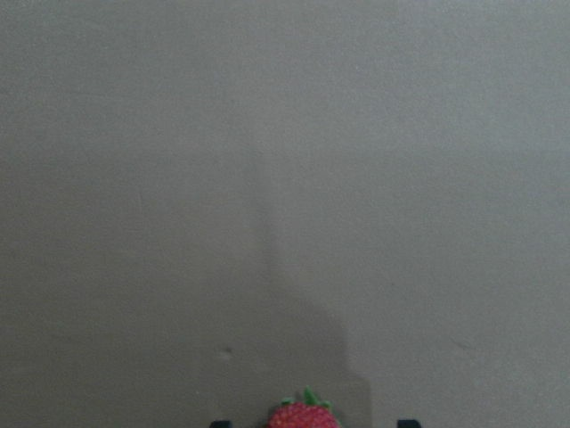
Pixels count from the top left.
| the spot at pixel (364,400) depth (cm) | 16.2 |
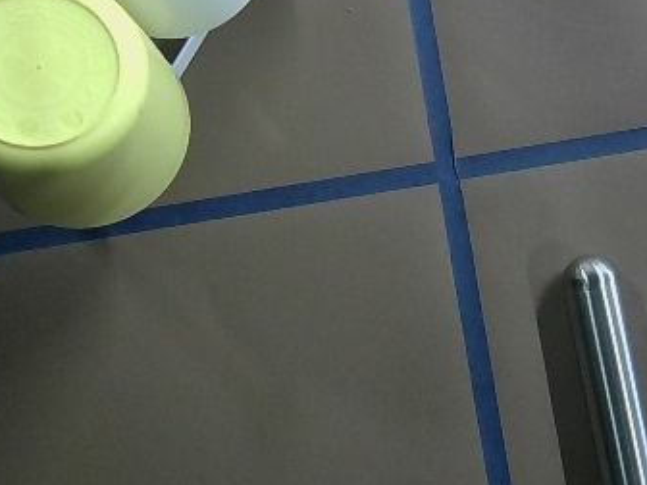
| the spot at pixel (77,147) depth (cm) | 24.9 |
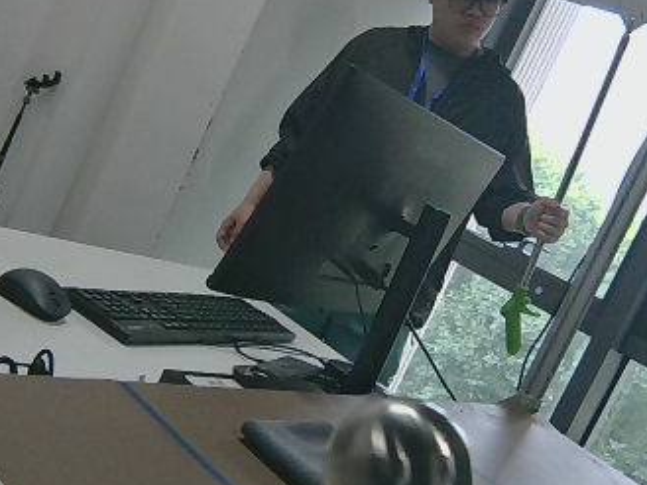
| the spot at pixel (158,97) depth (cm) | 247.8 |
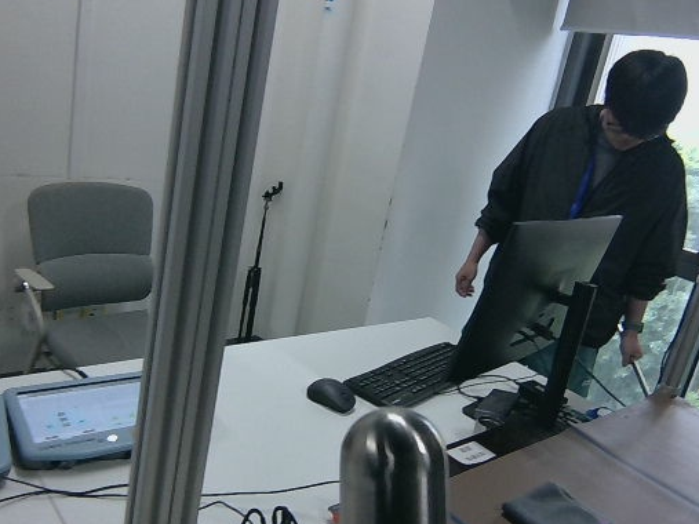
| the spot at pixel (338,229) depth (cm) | 260.1 |
